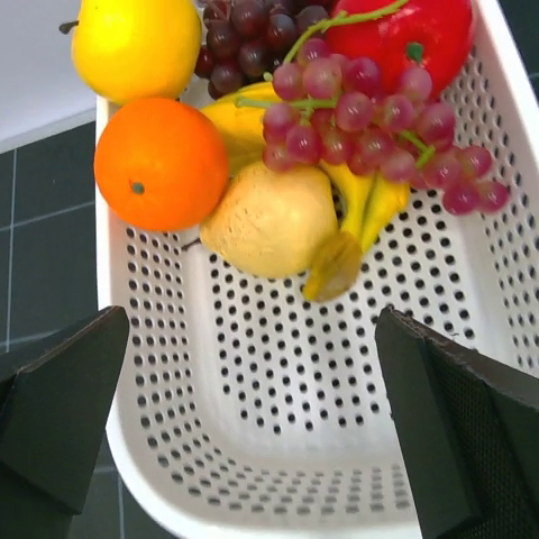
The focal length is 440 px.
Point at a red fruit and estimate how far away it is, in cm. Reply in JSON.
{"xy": [425, 27], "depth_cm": 20.7}
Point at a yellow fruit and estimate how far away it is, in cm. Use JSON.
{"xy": [135, 43], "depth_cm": 23.9}
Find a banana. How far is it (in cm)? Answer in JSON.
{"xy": [346, 247], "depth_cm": 24.8}
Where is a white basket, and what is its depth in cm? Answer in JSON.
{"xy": [267, 472], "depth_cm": 25.9}
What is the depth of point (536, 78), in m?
0.300
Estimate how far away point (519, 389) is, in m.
0.081
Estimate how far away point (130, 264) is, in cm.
27.9
